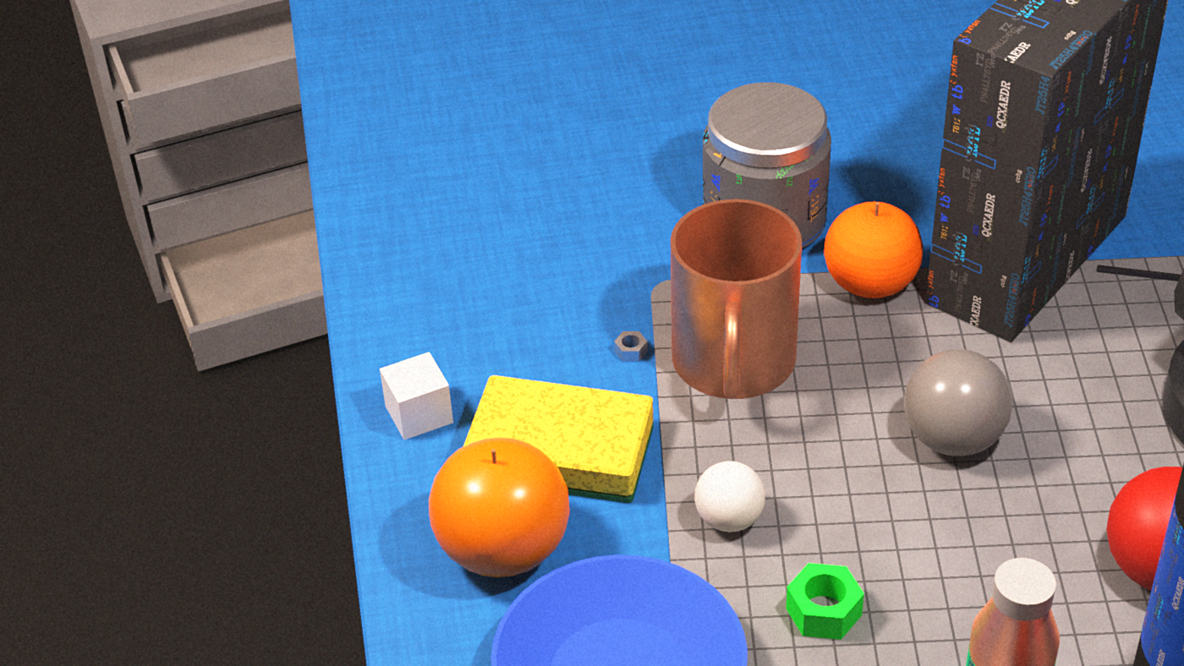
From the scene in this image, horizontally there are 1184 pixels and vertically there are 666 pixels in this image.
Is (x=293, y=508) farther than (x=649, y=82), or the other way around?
(x=293, y=508)

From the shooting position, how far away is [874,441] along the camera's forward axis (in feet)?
4.078

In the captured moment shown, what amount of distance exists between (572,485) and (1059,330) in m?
0.353

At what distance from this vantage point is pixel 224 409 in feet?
8.194

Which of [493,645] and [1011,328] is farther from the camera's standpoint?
[1011,328]

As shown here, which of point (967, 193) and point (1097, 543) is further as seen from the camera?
point (967, 193)

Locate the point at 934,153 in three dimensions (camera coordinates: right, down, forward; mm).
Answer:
(255, -134, 1458)

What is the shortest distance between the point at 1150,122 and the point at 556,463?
573 mm

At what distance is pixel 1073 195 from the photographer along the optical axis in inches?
50.38

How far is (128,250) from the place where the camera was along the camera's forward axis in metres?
2.734

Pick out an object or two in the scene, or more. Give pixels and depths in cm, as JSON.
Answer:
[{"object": "jar", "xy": [770, 152], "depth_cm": 131.4}, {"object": "box", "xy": [1037, 150], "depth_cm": 119.4}]

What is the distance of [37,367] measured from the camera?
101.09 inches

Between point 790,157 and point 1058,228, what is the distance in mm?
183

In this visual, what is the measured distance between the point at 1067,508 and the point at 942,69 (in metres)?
0.462

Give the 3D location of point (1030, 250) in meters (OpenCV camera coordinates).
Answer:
(0.282, -0.053, 1.256)

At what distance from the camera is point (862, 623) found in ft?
3.733

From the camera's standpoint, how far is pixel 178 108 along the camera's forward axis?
2321 mm

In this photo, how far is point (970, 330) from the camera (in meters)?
1.314
